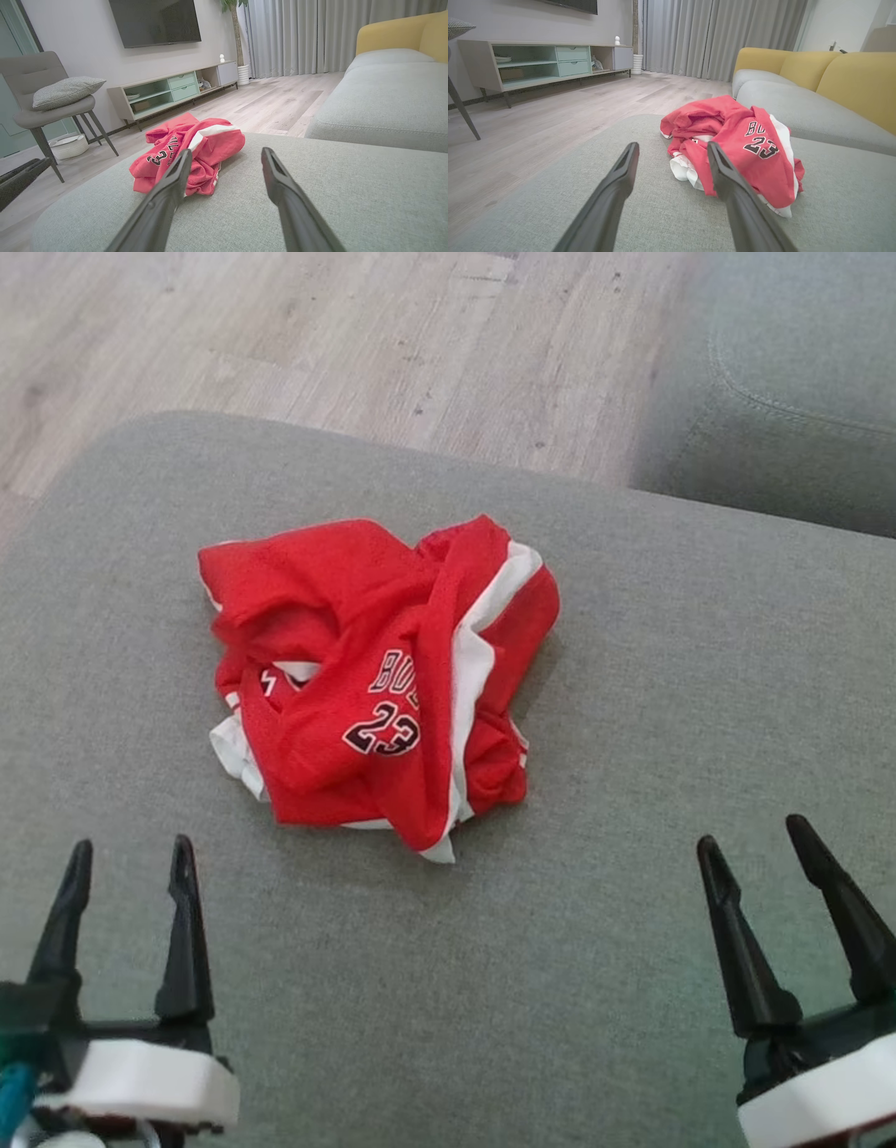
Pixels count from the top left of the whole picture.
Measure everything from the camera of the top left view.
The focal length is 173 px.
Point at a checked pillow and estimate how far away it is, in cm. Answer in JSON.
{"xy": [66, 92], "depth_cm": 115.8}
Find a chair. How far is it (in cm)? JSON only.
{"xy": [31, 70], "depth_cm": 124.2}
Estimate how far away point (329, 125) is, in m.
0.54
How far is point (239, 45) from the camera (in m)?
3.12
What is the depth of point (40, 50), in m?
1.44
